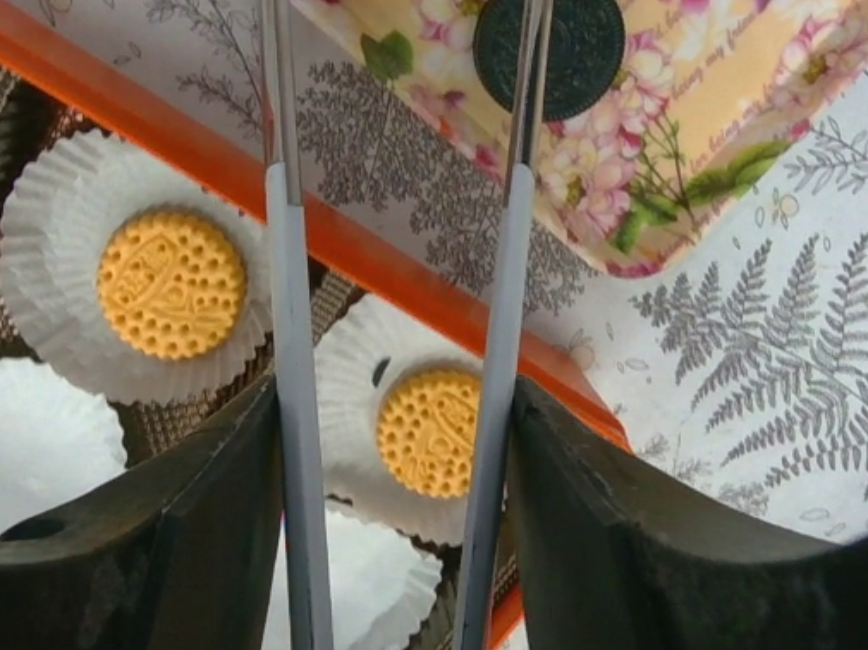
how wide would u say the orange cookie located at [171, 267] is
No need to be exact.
5 cm.
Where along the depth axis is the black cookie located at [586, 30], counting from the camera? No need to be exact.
22 cm.
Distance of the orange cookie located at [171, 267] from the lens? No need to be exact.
24 cm.
